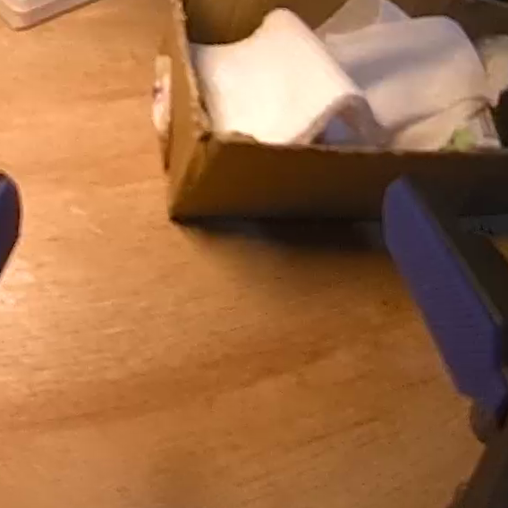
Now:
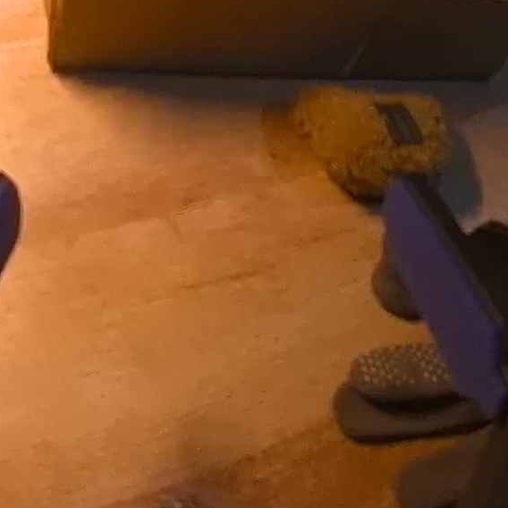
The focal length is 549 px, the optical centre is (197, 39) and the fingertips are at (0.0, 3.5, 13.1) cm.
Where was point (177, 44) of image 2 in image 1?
[303, 200]
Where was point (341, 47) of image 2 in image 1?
[451, 196]
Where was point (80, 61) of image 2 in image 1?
[203, 214]
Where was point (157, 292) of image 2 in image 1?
[292, 443]
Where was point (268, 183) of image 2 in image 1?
[383, 331]
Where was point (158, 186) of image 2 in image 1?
[286, 341]
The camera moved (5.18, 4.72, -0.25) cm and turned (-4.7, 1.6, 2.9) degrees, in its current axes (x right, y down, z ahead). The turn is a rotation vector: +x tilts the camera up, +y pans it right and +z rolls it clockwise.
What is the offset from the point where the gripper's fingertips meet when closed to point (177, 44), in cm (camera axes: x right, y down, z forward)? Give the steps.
In image 1: (303, 200)
Lens distortion: small
With the camera's turn undone = (303, 200) rotated by (4.7, -1.6, -2.9) degrees = (292, 146)
Shift in x = 292 - 177 = 115 px
Pixels from centre = 292 - 197 = 95 px
Depth = (focal length × move right - pixels from centre × move ahead) / shift = (549 × 5.18 - 95 × (-0.25)) / 115 = (2843.82 - (-23.75)) / 115 = 2867.57 / 115 = 24.9 cm
Right of the camera = (x - centre x) × depth / focal length = (177 - 197) × 24.9 / 549 = -0.9 cm
Down from the camera = (y - centre y) × depth / focal length = (44 - 39) × 24.9 / 549 = 0.2 cm
From the fingertips = (right, down, depth) - fingertips = (-0.9, 0.2, 24.9) - (0.0, 3.5, 13.1) = (-0.9, -3.3, 11.8) cm
If I closed now, would that point be between the fingertips? no
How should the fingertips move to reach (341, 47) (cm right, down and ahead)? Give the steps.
In image 1: (451, 196)
Lens distortion: too large to triangulate
Estimated depth ≈ 25.4 cm
Right of the camera = (x - centre x) × depth / focal length = (341 - 197) × 25.4 / 549 = 6.7 cm
Down from the camera = (y - centre y) × depth / focal length = (47 - 39) × 25.4 / 549 = 0.4 cm
From the fingertips = (right, down, depth) - fingertips = (6.7, 0.4, 25.4) - (0.0, 3.5, 13.1) = (6.7, -3.1, 12.3) cm
If I closed now, would that point be between the fingertips? no
